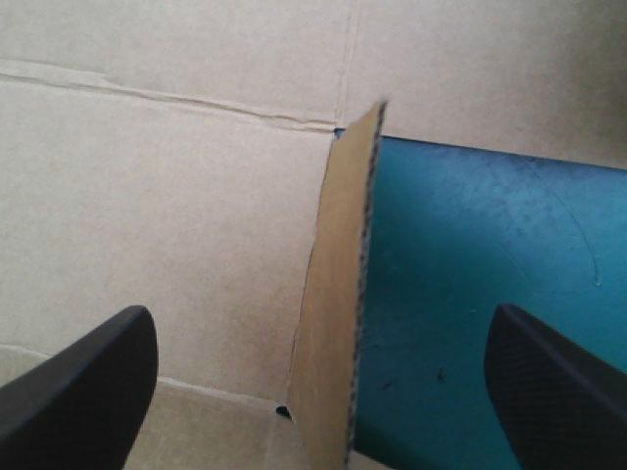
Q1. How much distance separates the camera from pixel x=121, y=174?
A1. 7.3 inches

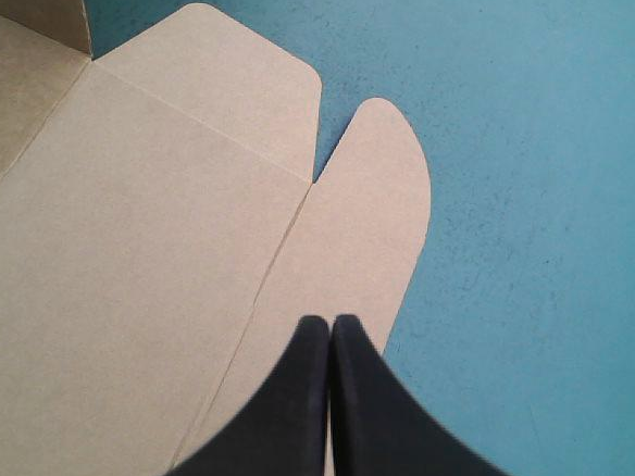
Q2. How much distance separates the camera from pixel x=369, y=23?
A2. 18.6 inches

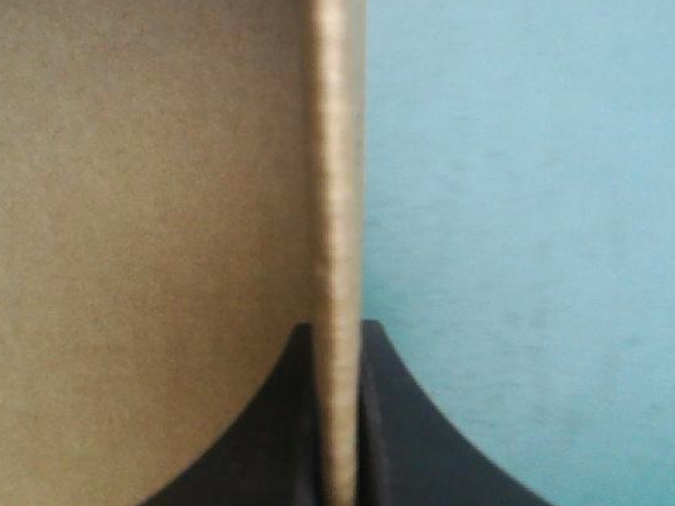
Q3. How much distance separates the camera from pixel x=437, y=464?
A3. 3.0 inches

